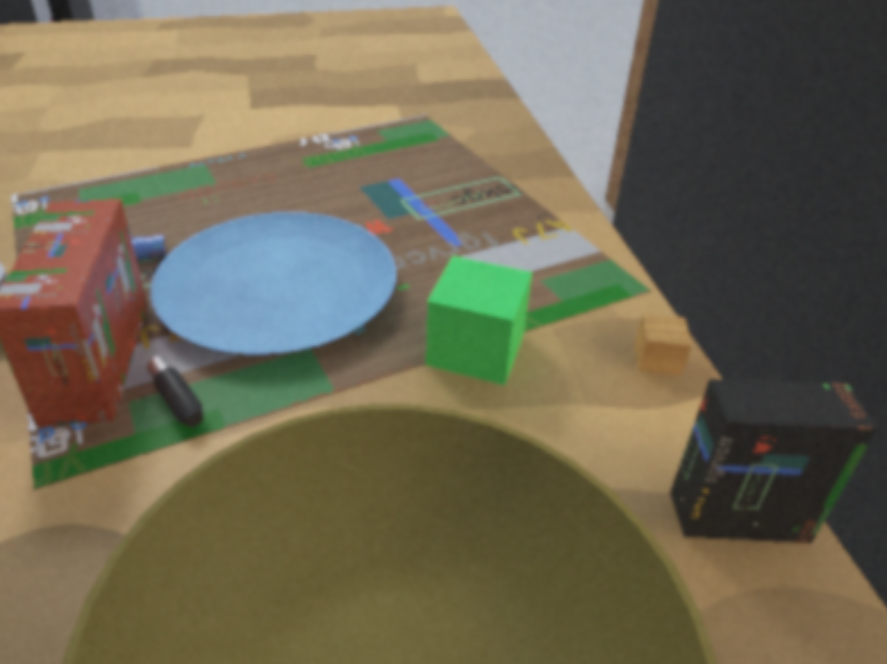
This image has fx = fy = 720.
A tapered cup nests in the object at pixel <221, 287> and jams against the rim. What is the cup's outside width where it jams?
Roughly 13.9 cm
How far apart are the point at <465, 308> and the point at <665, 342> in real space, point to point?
Roughly 10.4 cm
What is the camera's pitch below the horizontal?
Roughly 40 deg
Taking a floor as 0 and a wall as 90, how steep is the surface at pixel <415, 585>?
Roughly 8 deg
